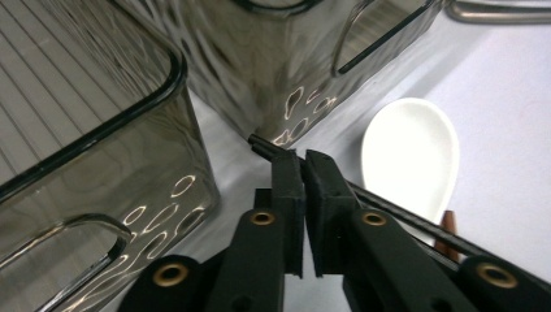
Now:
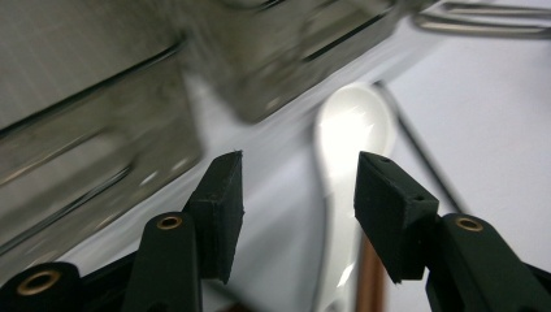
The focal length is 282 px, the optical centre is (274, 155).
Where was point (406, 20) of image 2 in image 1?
[443, 10]
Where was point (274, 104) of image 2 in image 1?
[301, 128]
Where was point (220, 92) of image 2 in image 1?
[232, 118]
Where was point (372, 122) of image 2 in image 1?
[428, 144]
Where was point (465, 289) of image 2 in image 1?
on the gripper
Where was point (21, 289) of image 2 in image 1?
on the gripper
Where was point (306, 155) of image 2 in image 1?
hidden
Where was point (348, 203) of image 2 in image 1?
hidden
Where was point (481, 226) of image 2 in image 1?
on the gripper
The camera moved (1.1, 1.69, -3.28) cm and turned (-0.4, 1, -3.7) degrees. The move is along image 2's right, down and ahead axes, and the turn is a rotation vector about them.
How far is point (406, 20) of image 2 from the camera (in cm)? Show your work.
In image 1: (443, 10)
Lens distortion: small
Corrected for the turn = (443, 10) rotated by (0.4, -1, 3.7) degrees = (446, 20)
Parallax in x = 446 - 406 = 40 px
Pixels from centre = 446 - 274 = 172 px
Depth = (focal length * move right - pixels from centre * move ahead) / parallax = (282 * 1.1 - 172 * (-3.28)) / 40 = (310.2 - (-564.16)) / 40 = 874.36 / 40 = 21.9 cm
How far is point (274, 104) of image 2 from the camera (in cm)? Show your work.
In image 1: (301, 128)
Lens distortion: small
Corrected for the turn = (301, 128) rotated by (0.4, -1, 3.7) degrees = (298, 128)
Parallax in x = 298 - 274 = 24 px
Pixels from centre = 298 - 274 = 24 px
Depth = (focal length * move right - pixels from centre * move ahead) / parallax = (282 * 1.1 - 24 * (-3.28)) / 24 = (310.2 - (-78.72)) / 24 = 388.92 / 24 = 16.2 cm
